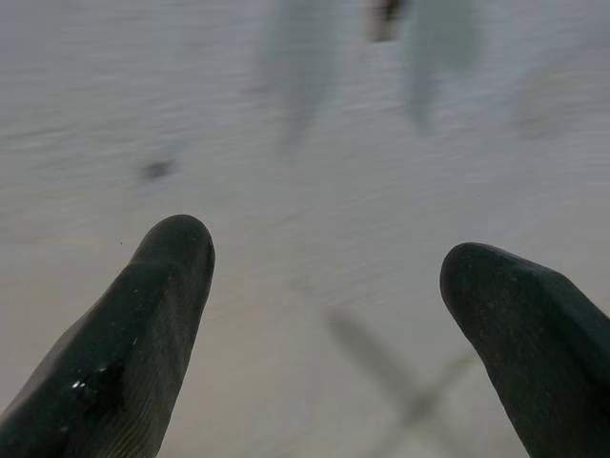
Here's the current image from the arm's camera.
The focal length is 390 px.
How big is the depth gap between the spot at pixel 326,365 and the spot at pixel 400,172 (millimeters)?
Around 70 mm deeper.
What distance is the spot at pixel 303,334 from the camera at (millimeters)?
Maybe 222 mm.
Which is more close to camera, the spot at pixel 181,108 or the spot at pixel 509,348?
The nearer one is the spot at pixel 509,348.
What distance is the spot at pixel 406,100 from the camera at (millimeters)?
It's roughly 155 mm from the lens.
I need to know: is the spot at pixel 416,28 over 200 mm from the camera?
Nope
